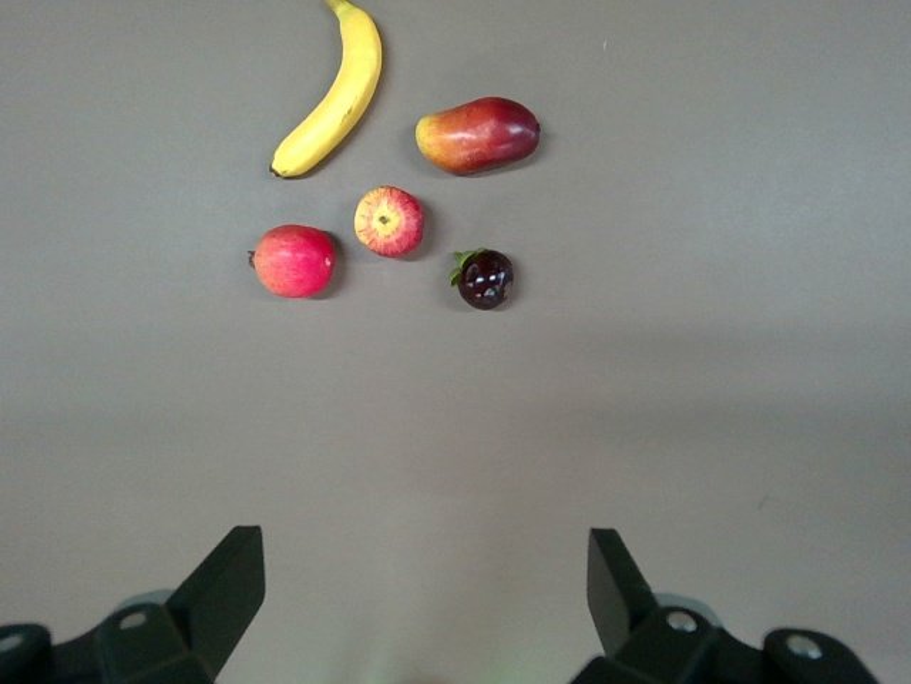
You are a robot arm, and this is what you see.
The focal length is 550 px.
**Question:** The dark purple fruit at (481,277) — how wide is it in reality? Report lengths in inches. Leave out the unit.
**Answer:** 2.5

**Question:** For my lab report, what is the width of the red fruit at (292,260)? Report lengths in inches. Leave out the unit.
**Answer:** 3.3

